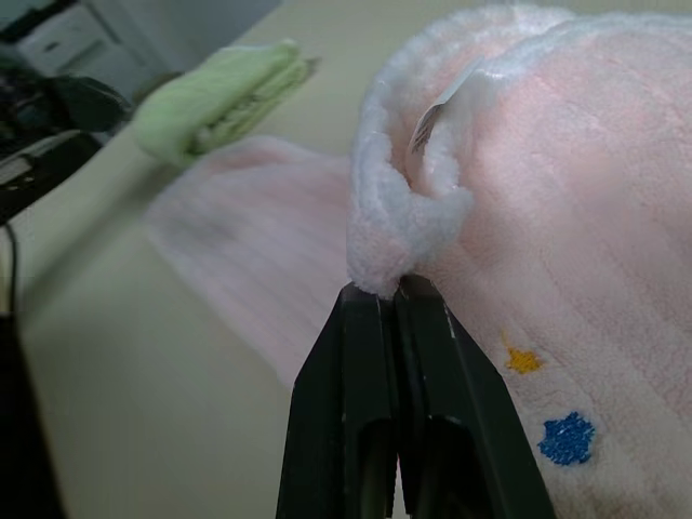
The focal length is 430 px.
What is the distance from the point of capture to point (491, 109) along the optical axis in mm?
121

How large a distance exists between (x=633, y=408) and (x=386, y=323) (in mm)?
57

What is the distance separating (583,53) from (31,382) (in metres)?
0.36

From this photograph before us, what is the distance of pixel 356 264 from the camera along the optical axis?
7.9 cm

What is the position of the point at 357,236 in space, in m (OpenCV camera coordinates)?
(0.003, -0.004, 0.079)

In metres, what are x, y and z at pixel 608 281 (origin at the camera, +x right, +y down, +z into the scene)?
(0.061, 0.006, 0.098)

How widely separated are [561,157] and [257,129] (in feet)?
1.06

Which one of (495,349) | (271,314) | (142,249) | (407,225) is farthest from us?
(142,249)

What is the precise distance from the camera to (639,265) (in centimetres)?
9.8

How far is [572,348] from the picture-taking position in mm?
94

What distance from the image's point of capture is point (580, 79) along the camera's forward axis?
4.55 inches

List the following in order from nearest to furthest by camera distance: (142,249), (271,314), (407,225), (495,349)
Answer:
(407,225), (495,349), (271,314), (142,249)

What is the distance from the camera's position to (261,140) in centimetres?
35.1

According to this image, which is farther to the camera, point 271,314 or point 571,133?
point 271,314

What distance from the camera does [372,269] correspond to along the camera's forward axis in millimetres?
77

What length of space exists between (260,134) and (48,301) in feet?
0.76

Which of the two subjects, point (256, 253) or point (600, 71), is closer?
point (600, 71)

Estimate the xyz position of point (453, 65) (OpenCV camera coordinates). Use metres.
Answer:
(0.031, -0.054, 0.119)

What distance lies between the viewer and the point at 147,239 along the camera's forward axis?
0.34 metres

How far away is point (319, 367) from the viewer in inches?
2.66

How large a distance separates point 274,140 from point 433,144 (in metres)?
0.27

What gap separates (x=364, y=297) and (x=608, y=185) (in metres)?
0.08

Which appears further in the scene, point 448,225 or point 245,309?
point 245,309
